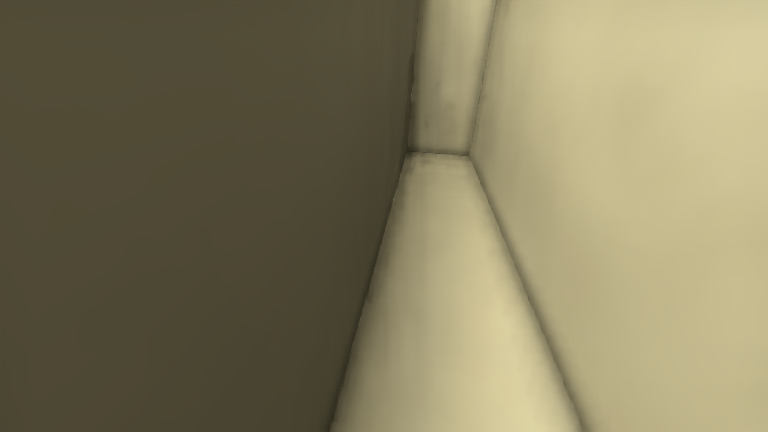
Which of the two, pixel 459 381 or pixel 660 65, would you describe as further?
pixel 459 381

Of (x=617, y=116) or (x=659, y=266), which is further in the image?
(x=617, y=116)

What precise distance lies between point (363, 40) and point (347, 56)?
5.3cm

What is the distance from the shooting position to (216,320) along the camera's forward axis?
0.290 feet

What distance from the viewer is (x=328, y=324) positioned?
0.220 meters

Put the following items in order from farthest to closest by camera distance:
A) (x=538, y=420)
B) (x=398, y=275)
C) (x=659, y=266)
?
(x=398, y=275) → (x=538, y=420) → (x=659, y=266)

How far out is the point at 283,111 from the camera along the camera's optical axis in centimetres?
11.6

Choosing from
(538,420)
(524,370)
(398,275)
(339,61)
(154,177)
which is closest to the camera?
(154,177)

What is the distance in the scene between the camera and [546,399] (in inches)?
11.49

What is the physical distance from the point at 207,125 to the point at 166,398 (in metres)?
0.067

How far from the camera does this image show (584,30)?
34.1 cm

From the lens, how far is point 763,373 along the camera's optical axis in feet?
0.460

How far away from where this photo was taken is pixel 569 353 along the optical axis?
0.304 m

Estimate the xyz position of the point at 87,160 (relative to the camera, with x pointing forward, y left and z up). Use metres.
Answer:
(0.050, 0.048, 0.009)

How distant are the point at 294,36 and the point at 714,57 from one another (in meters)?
0.240

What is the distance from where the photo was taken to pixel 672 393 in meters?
0.186

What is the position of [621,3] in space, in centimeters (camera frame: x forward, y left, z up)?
(27.8, -21.6, 19.4)

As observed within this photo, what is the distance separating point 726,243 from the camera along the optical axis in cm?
16.3

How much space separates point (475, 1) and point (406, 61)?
40.7 centimetres

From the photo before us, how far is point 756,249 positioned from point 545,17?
45.6 cm

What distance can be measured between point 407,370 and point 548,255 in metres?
0.217

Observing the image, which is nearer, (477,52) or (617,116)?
(617,116)

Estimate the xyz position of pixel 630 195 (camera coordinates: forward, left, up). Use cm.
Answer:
(24.0, -19.4, 1.6)
